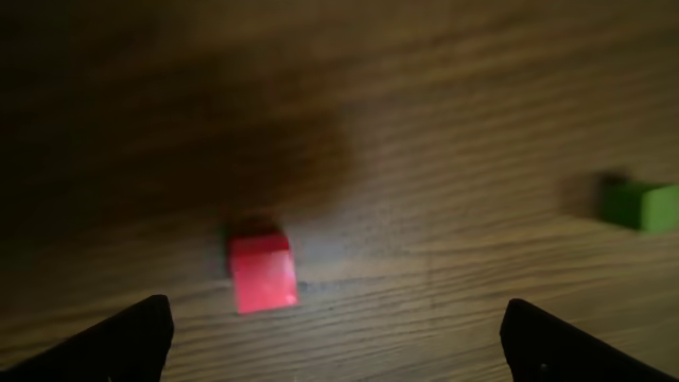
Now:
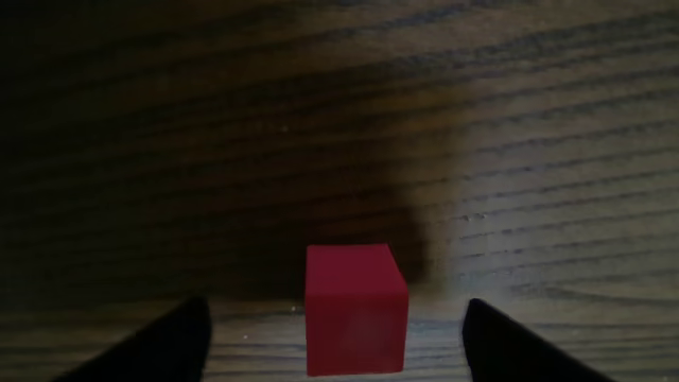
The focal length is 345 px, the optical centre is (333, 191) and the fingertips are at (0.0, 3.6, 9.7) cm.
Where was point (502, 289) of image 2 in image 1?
[364, 254]
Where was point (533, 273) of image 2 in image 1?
[380, 241]
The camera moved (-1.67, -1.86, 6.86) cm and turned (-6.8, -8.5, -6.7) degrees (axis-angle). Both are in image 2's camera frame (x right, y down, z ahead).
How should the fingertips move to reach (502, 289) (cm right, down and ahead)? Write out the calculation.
In image 1: (364, 254)
Lens distortion: small
Corrected for the turn = (364, 254) rotated by (6.8, 8.5, 6.7) degrees = (410, 220)
Parallax in x = 410 - 502 = -92 px
Pixels from centre = 410 - 333 = 77 px
Depth = (focal length * move right - pixels from centre * move ahead) / parallax = (345 * (-1.67) - 77 * 6.86) / (-92) = (-576.15 - 528.22) / (-92) = -1104.37 / (-92) = 12.0 cm
Right of the camera = (x - centre x) * depth / focal length = (502 - 333) * 12.0 / 345 = 5.9 cm
Down from the camera = (y - centre y) * depth / focal length = (289 - 191) * 12.0 / 345 = 3.4 cm
Offset = (right, down, depth) - fingertips = (5.9, 3.4, 12.0) - (0.0, 3.6, 9.7) = (5.9, -0.2, 2.3) cm
Between the fingers? no
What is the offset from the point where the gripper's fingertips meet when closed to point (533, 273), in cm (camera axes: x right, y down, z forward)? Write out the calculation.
In image 1: (380, 241)
Lens distortion: small
Corrected for the turn = (380, 241) rotated by (6.8, 8.5, 6.7) degrees = (429, 209)
Parallax in x = 429 - 533 = -104 px
Pixels from centre = 429 - 333 = 96 px
Depth = (focal length * move right - pixels from centre * move ahead) / parallax = (345 * (-1.67) - 96 * 6.86) / (-104) = (-576.15 - 658.56) / (-104) = -1234.71 / (-104) = 11.9 cm
Right of the camera = (x - centre x) * depth / focal length = (533 - 333) * 11.9 / 345 = 6.9 cm
Down from the camera = (y - centre y) * depth / focal length = (273 - 191) * 11.9 / 345 = 2.8 cm
Offset = (right, down, depth) - fingertips = (6.9, 2.8, 11.9) - (0.0, 3.6, 9.7) = (6.9, -0.8, 2.2) cm
Between the fingers? no
